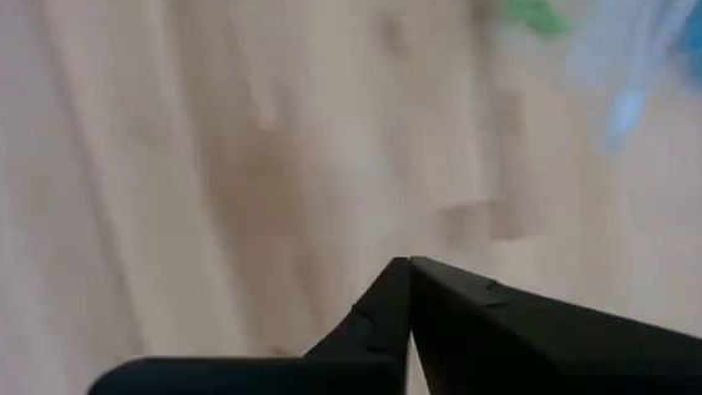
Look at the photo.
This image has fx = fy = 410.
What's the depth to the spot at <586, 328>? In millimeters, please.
54 millimeters

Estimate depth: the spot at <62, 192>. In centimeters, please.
21.3 centimeters

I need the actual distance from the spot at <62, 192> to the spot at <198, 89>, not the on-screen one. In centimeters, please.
8.7 centimeters

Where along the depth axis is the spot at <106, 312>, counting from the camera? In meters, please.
0.223 meters

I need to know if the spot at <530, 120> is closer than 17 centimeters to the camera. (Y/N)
N

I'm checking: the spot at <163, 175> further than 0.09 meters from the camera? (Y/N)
Y

